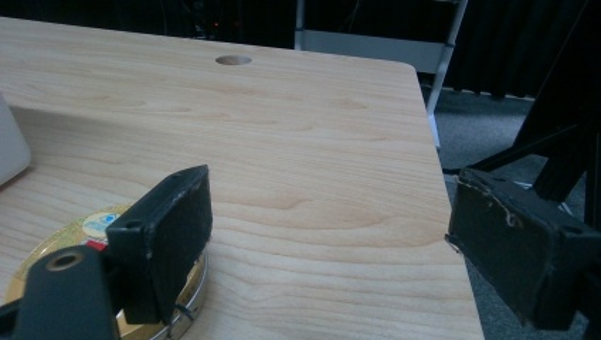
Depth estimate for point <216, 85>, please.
Point <216, 85> sits 350 millimetres from the camera.
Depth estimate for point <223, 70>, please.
Point <223, 70> sits 392 millimetres from the camera.
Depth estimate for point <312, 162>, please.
Point <312, 162> sits 233 millimetres from the camera.
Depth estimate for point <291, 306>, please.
Point <291, 306> sits 138 millimetres from the camera.
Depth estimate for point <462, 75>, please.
Point <462, 75> sits 2010 millimetres from the camera.
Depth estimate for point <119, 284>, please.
Point <119, 284> sits 62 millimetres from the camera.
